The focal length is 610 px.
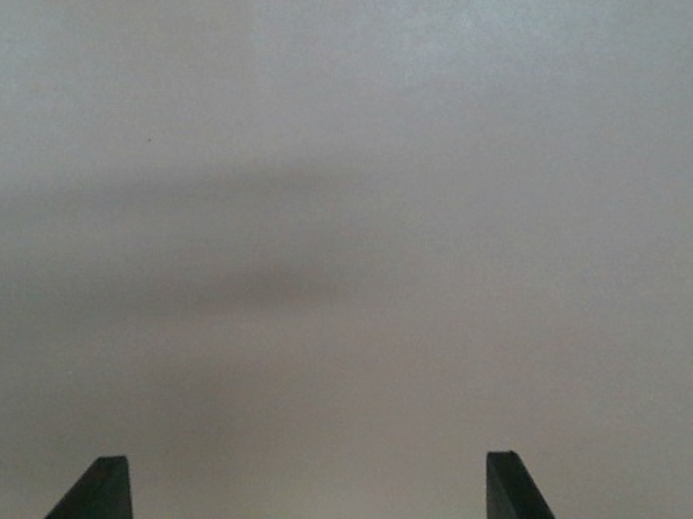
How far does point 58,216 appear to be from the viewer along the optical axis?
619mm

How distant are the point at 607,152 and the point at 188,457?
0.55m

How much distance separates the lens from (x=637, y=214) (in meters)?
0.59

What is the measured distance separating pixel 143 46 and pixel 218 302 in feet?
0.87

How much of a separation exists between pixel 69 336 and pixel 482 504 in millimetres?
496

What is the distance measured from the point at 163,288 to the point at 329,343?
7.21 inches

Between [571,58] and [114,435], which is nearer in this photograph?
[571,58]

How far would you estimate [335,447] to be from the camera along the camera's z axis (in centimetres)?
68.1

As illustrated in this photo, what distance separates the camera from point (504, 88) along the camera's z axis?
1.856 feet

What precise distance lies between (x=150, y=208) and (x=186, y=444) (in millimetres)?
271

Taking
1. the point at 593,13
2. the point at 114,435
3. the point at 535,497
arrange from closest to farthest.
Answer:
the point at 535,497 → the point at 593,13 → the point at 114,435

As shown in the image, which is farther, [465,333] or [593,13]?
[465,333]

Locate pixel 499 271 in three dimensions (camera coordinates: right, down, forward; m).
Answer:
(0.156, 0.012, 0.617)

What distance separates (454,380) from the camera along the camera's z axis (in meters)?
0.65

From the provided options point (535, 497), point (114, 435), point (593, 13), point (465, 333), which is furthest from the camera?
point (114, 435)

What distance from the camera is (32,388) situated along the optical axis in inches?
26.59

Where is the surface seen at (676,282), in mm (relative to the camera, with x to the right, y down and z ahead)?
(337, 23, 612)

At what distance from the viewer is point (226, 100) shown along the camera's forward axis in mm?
580

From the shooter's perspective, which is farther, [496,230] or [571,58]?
[496,230]

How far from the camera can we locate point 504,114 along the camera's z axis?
57.2 centimetres

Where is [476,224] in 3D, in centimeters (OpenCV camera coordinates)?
(13.0, -3.6, 60.4)

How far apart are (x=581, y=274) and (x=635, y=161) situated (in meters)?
0.12

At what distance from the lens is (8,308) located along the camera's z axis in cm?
65.0
